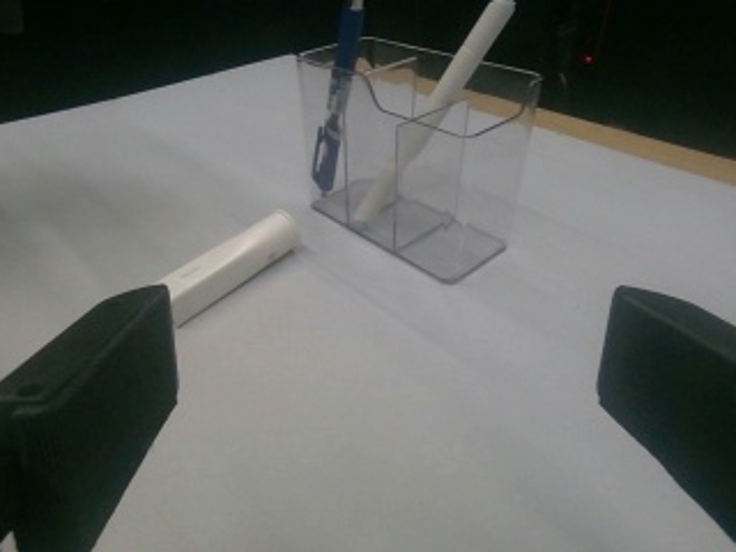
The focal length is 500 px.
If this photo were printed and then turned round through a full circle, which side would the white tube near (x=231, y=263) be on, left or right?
left

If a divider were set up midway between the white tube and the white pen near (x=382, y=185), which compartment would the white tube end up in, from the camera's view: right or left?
left

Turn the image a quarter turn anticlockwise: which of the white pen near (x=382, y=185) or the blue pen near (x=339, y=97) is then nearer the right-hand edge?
the white pen

